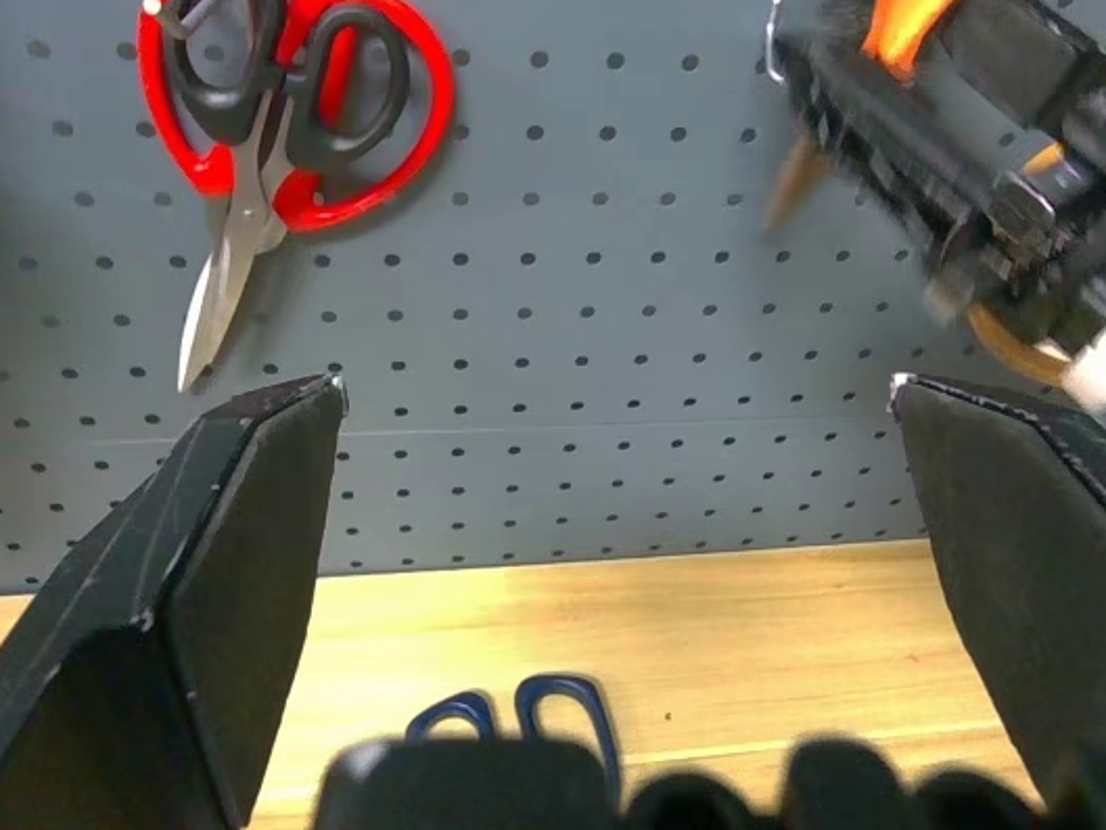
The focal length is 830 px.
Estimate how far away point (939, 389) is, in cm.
9.9
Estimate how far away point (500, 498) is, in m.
0.376
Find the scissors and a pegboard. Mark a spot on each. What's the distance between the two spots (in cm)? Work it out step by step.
Scissors: pixel (268, 120), depth ≈ 23.1 cm
Pegboard: pixel (598, 369), depth ≈ 33.4 cm
Offset in the image plane ≈ 12.4 cm
Depth offset = 33.4 − 23.1 = 10.3 cm
Straight-line distance = √(offset in the image plane² + depth offset²) = √(12.4² + 10.3²) = 16.1 cm
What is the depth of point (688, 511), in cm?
39.7
